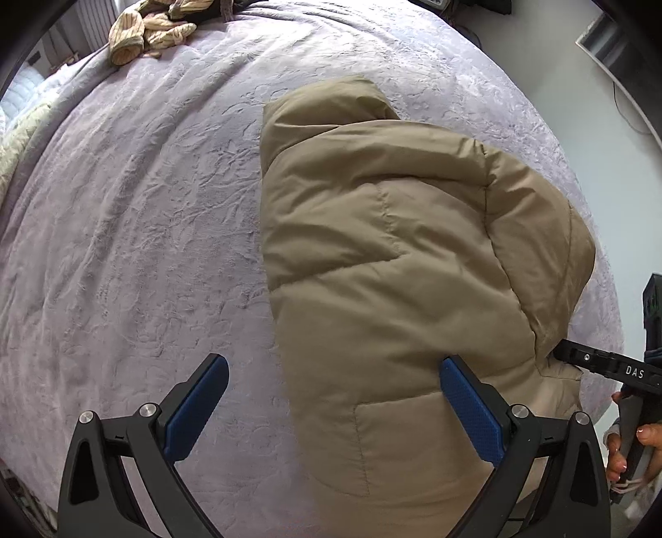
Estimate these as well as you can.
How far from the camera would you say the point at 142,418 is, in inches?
2.2 inches
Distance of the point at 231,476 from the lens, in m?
0.180 meters
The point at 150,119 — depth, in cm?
26.7 centimeters
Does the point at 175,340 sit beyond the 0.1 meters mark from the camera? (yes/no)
yes
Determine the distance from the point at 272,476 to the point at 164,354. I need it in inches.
6.2 inches
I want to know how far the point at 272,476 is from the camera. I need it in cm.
18.6 centimeters
